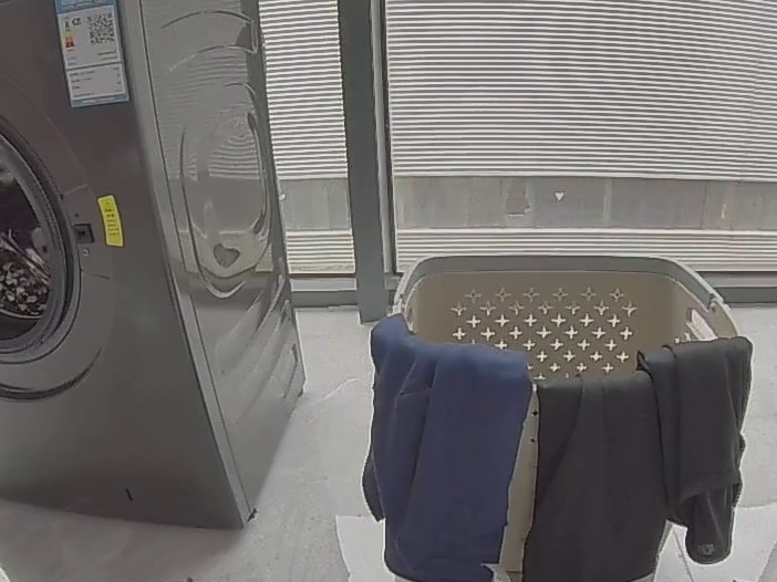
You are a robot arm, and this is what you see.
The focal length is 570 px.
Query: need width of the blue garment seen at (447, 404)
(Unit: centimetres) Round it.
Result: 15 cm
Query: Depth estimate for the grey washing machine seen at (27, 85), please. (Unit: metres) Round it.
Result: 0.48 m
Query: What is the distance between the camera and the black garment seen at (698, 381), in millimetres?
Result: 538 mm
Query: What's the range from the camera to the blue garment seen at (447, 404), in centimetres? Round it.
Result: 54 cm
